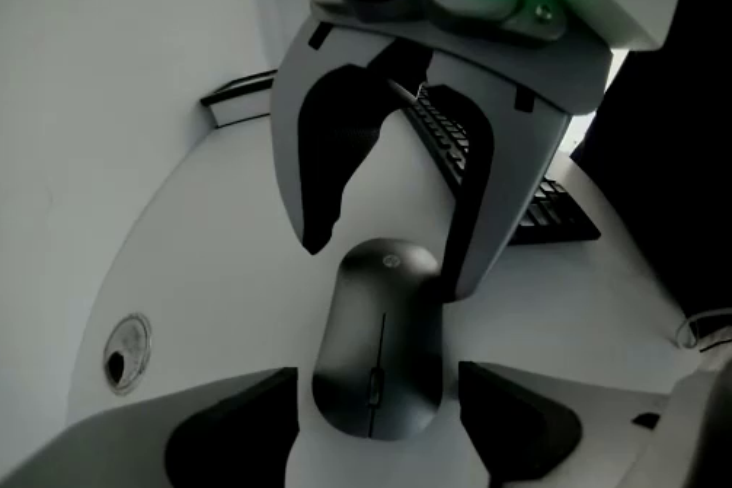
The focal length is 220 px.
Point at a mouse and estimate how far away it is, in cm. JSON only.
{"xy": [379, 361], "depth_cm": 8.4}
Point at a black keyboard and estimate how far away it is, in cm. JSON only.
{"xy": [553, 217], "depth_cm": 15.1}
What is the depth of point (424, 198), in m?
0.195
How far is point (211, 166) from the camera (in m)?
0.252
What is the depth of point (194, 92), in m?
0.289
